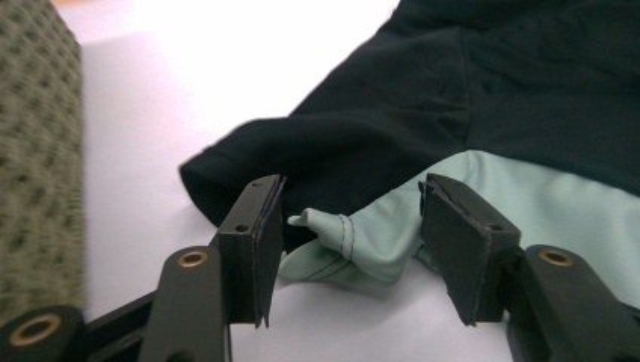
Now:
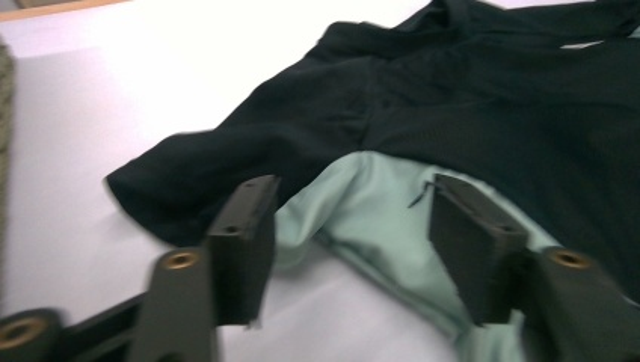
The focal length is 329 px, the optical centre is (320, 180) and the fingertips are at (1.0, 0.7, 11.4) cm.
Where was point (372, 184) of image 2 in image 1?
[486, 191]
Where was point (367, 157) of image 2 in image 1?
[475, 158]
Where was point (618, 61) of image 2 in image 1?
out of view
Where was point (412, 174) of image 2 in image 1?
[538, 181]
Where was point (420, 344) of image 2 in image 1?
out of view
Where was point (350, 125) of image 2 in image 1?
[451, 117]
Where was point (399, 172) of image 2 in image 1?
[519, 179]
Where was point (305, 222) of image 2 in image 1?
[404, 232]
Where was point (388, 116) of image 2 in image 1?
[495, 105]
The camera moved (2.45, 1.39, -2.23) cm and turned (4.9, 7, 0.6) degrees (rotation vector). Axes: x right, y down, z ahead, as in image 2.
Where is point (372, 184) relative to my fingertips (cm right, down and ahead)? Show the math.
In image 1: (486, 191)
Lens distortion: small
Corrected for the turn = (486, 191) rotated by (-4.9, -7, -0.6) degrees = (439, 217)
Parallax in x = 439 - 372 = 67 px
Pixels from centre = 439 - 320 = 119 px
Depth = (focal length * move right - pixels from centre * move ahead) / parallax = (329 * 2.45 - 119 * (-2.23)) / 67 = (806.05 - (-265.37)) / 67 = 1071.42 / 67 = 16.0 cm
Right of the camera = (x - centre x) * depth / focal length = (372 - 320) * 16.0 / 329 = 2.5 cm
Down from the camera = (y - centre y) * depth / focal length = (184 - 180) * 16.0 / 329 = 0.2 cm
From the fingertips = (right, down, depth) - fingertips = (2.5, 0.2, 16.0) - (1.0, 0.7, 11.4) = (1.5, -0.5, 4.6) cm
Between the fingers? no
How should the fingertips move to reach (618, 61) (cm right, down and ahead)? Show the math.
In image 1: out of view, so can't triangulate
Depth: about 21.7 cm
Right of the camera: about 19.8 cm
Down from the camera: about -8.0 cm
From the fingertips = (right, down, depth) - fingertips = (19.8, -8.0, 21.7) - (1.0, 0.7, 11.4) = (18.8, -8.7, 10.3) cm
Between the fingers? no
